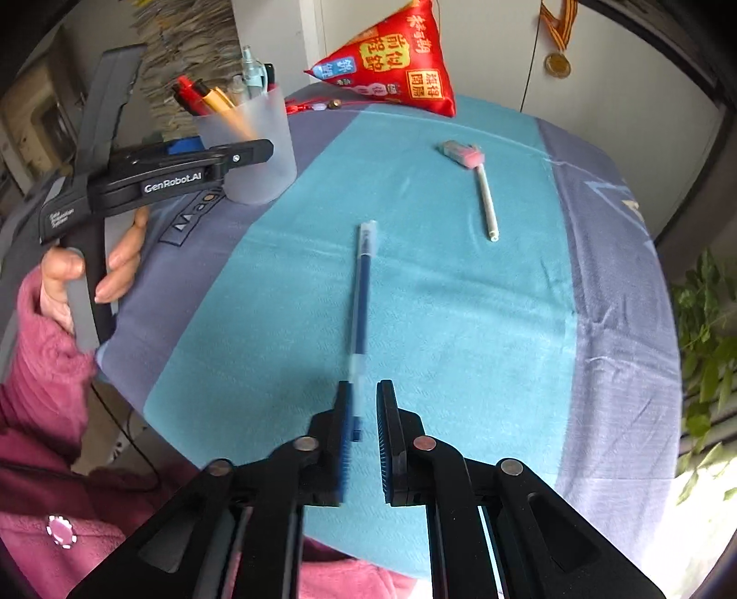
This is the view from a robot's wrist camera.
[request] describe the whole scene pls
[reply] A table with a blue and purple cloth holds a pen, a white stick-like item with a pink end, a translucent cup of pens and a red pyramid-shaped packet. Black gripper jaws come in from the bottom, and someone in a pink fleece holds another gripper on the left. A medal hangs on the white surface behind, and there's a leafy plant at the right.
[request] In three-dimensional space, how far apart are the spot at (486, 203) and the spot at (399, 431)? Tell me briefly.
[reply] 20.2 centimeters
[request] Let me know the depth of the pink eraser at (461, 152). Answer in a sentence.
[reply] The camera is 23.7 centimeters from the pink eraser at (461, 152).
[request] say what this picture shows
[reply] A black gripper reaches for a blue pen on a cloth-covered table while a person in pink holds a second gripper at the left.
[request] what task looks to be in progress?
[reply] picking up a pen
[request] Quick check: how far is the pink eraser at (461, 152) from the spot at (362, 295)? Tell me briefly.
[reply] approx 18.9 centimeters
